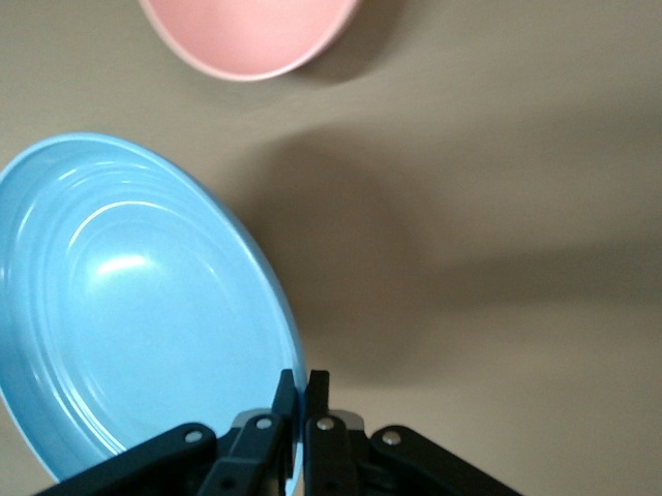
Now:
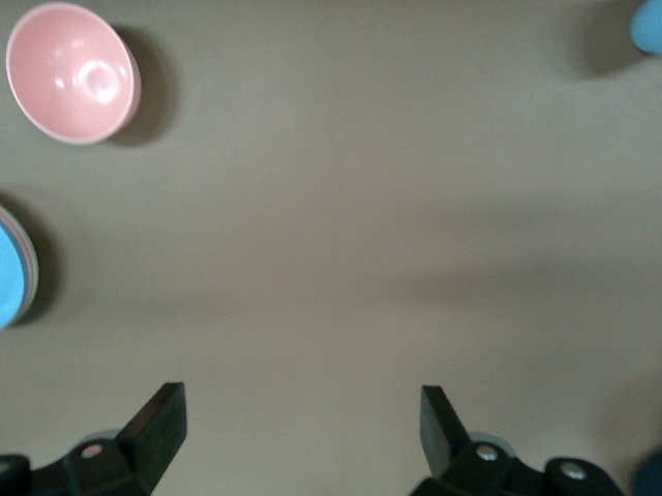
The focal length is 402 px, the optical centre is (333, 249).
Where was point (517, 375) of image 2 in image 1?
out of view
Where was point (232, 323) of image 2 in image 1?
[534, 378]
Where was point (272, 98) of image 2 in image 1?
out of view
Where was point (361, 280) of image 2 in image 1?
out of view
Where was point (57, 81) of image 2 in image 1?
out of view
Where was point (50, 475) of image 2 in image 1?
on the gripper
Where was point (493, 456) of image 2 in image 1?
on the gripper
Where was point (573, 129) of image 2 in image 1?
out of view
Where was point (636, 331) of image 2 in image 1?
out of view
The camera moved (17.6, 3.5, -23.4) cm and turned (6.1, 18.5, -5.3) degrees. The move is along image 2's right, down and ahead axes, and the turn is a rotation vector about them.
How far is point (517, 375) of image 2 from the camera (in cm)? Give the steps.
Same point in image 1: out of view, so can't triangulate
Depth ≈ 54.6 cm
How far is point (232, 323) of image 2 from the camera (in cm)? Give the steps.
Same point in image 1: (534, 378)
Lens distortion: small
With the camera's turn undone = (534, 378) rotated by (-6.1, -18.5, 5.3) degrees = (381, 424)
Disparity in x = 381 − 232 = 149 px
Pixels from centre = 381 − 333 = 48 px
Depth = (focal length × move right − pixels from centre × move ahead) ÷ disparity = (402 × 17.6 − 48 × (-23.4)) ÷ 149 = (7075.2 − (-1123.2)) ÷ 149 = 8198.4 ÷ 149 = 55.0 cm
